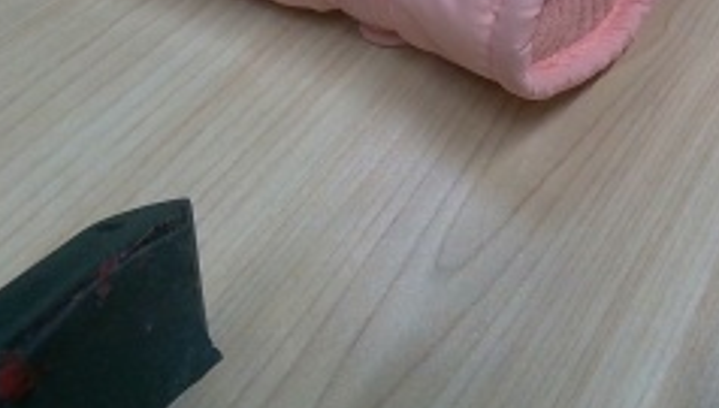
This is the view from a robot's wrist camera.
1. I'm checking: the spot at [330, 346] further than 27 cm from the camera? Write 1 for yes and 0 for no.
0
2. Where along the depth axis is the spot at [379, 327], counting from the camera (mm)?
127 mm
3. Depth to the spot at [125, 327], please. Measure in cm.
7.8 cm
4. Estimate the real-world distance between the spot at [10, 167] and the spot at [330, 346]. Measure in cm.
9.7 cm
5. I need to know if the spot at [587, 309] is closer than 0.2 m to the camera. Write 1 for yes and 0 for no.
1
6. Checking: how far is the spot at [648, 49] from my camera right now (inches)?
6.3 in
